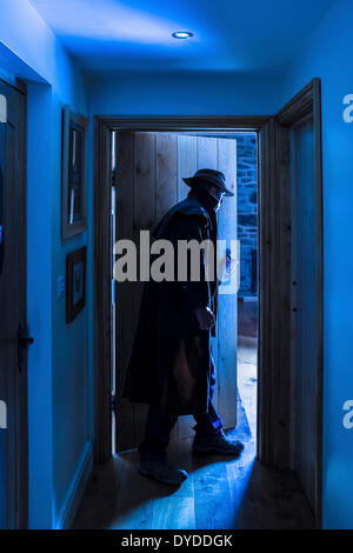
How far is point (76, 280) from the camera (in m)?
2.781
